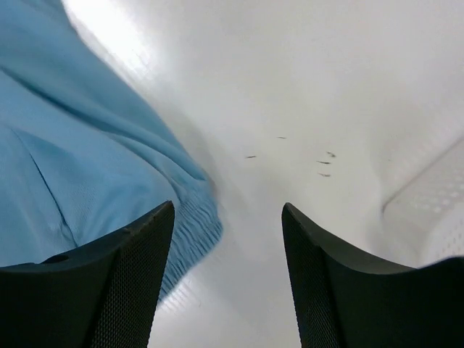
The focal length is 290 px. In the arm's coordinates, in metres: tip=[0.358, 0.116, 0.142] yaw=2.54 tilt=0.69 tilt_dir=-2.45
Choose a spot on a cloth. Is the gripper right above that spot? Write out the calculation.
Cloth: pixel (90, 159)
Where the gripper would land: (203, 164)
Gap right in the image ≈ -0.094 m
Gap up in the image ≈ 0.012 m
Image right, in the arm's axes = (cos(yaw), sin(yaw)) = (cos(2.54), sin(2.54)) = (-0.824, 0.566)
Image up, in the arm's axes = (-sin(yaw), cos(yaw)) = (-0.566, -0.824)
Move = gap right × image right + gap up × image up = -0.094 × (-0.824, 0.566) + 0.012 × (-0.566, -0.824) = (0.071, -0.063) m
New position = tip + move = (0.358, 0.116) + (0.071, -0.063) = (0.429, 0.053) m
Distance to move = √(0.071² + (-0.063)²) = 0.095 m
Lined up (within 0.02 m)? 0.095 ≥ 0.02, so no
